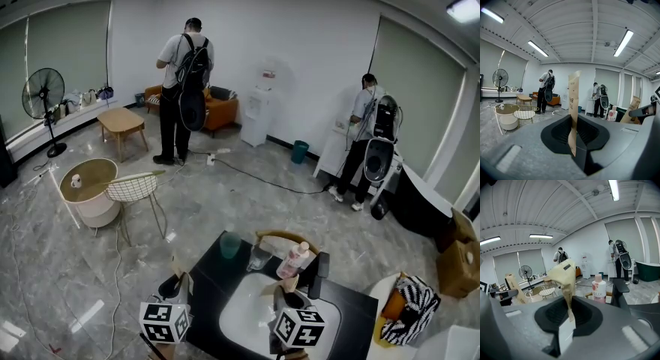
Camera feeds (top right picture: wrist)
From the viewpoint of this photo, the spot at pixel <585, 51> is 213 centimetres away.
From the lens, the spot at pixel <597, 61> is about 252 centimetres away.
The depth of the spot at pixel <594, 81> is 279 centimetres.
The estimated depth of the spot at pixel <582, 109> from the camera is 276 centimetres.
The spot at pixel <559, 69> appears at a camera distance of 334 centimetres.
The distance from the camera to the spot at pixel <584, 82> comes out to 286 centimetres.
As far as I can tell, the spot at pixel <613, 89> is 249 centimetres from the camera.
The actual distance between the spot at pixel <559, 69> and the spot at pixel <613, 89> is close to 353 centimetres.
